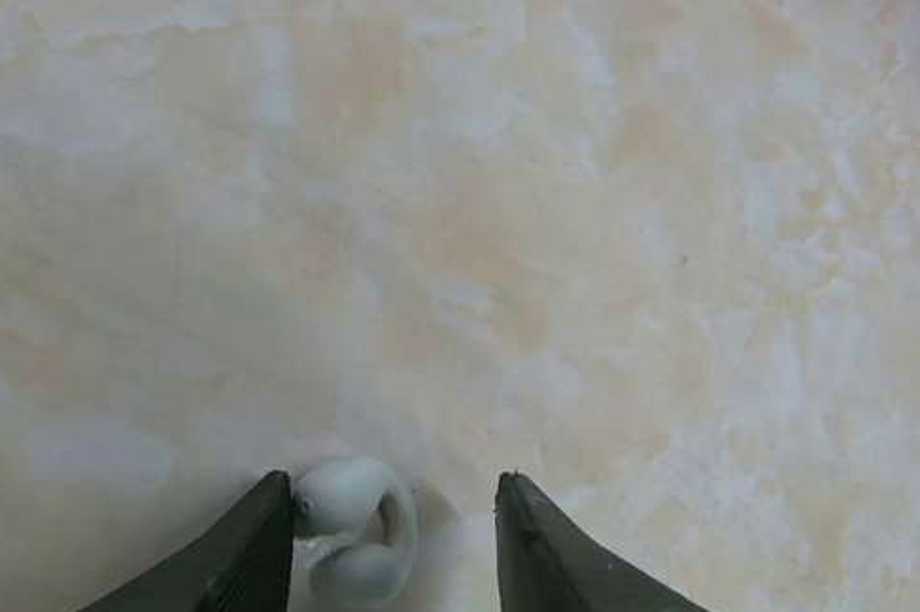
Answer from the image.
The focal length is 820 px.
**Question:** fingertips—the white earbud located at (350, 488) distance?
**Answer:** Estimated at 0.3 in.

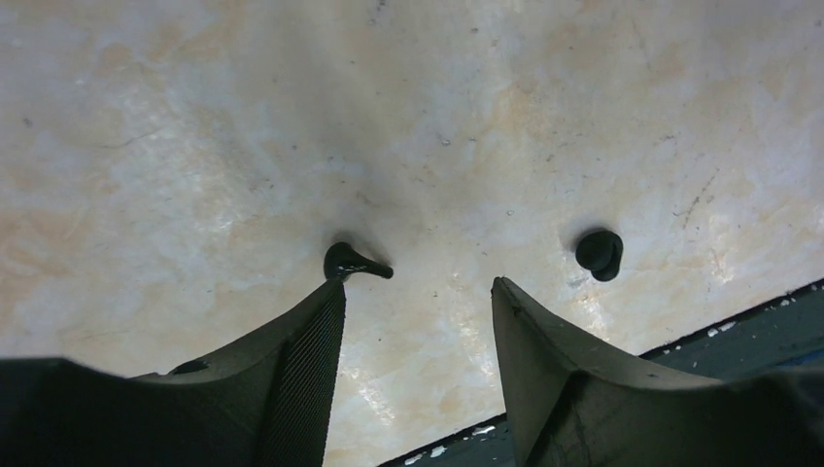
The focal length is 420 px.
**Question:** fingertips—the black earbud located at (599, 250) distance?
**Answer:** Estimated at 3.8 in.

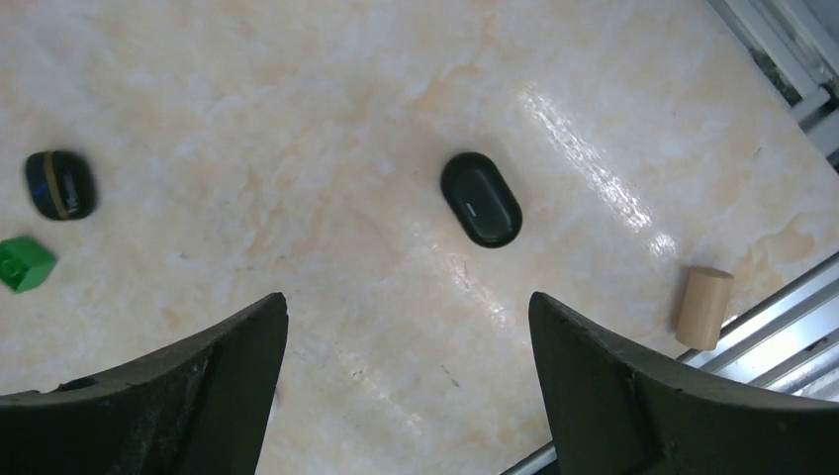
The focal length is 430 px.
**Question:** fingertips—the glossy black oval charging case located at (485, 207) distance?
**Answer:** Estimated at 5.5 in.

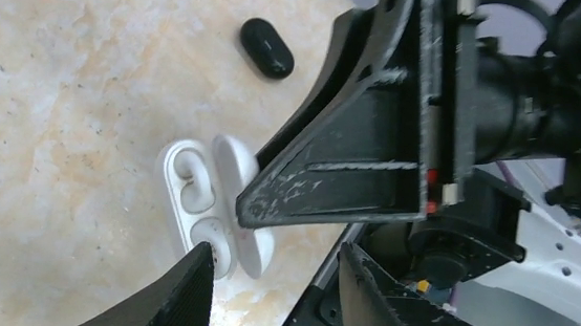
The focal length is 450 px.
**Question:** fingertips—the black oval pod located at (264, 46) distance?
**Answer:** Estimated at 13.3 in.

